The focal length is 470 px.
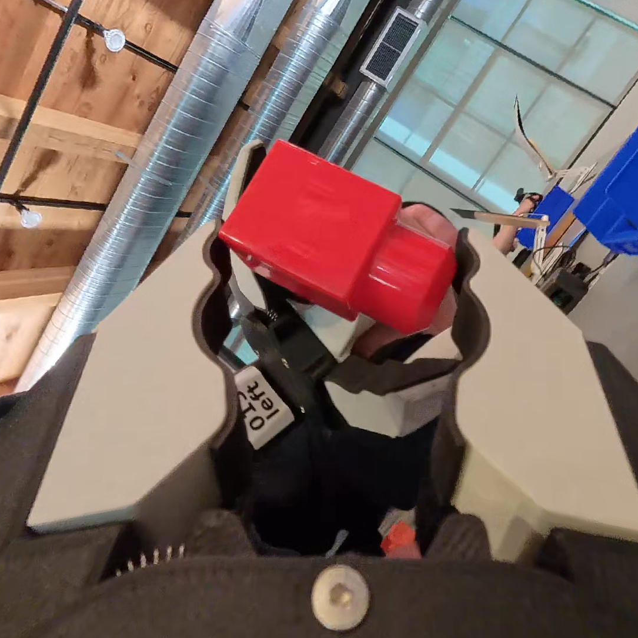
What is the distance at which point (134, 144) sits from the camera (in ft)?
10.604

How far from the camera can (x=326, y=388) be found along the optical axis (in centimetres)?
23.2

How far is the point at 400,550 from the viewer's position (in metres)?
0.485

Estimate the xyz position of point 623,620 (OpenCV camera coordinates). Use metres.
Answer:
(0.031, 0.030, 0.051)

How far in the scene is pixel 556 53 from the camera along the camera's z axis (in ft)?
14.940

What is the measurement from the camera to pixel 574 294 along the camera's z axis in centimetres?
78.0

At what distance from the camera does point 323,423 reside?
0.244 m

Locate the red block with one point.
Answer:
(312, 233)

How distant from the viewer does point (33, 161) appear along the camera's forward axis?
2.992 metres

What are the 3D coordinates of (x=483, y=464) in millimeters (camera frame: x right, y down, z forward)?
(24, 20, 69)

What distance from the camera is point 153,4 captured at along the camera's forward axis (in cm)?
287.0

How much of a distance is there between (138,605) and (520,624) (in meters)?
0.039
